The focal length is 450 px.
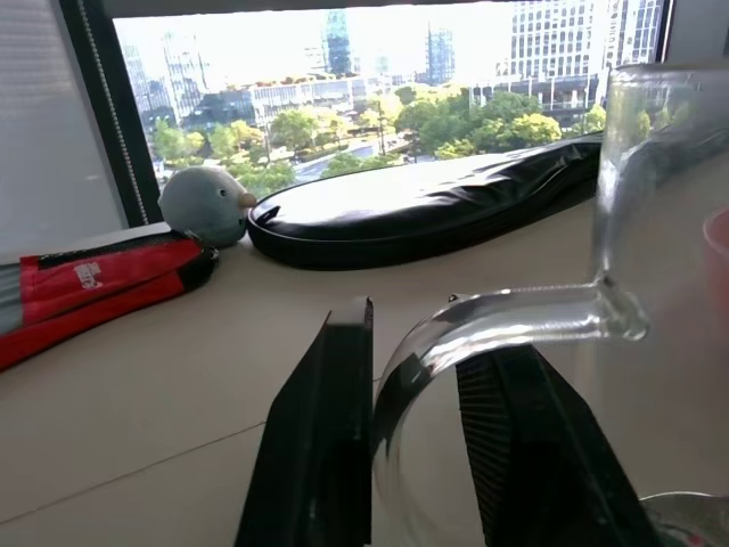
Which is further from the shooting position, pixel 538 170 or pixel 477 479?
pixel 538 170

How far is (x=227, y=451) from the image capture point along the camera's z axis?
7.55 inches

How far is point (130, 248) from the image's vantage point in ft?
1.19

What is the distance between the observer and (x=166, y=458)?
0.19 metres

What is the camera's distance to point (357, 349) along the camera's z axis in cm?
7.3

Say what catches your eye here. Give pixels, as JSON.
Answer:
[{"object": "glass handle", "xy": [501, 320]}]

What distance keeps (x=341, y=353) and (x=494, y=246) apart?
328mm

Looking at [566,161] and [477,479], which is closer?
[477,479]

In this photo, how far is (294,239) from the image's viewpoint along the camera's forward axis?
1.188 ft

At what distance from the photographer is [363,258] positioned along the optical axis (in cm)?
35.3

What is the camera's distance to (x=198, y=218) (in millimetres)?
400

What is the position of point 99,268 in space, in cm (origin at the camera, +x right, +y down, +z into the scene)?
(-20.3, -0.3, 32.7)

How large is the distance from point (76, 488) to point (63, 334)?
142 mm

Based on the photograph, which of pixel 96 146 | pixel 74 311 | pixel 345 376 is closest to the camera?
pixel 345 376

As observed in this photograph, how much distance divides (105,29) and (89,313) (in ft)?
1.74

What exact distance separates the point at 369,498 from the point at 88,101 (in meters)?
0.73

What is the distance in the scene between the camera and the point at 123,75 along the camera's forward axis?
2.060 feet

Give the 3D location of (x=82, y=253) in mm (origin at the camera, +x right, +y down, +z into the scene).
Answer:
(-233, -15, 353)
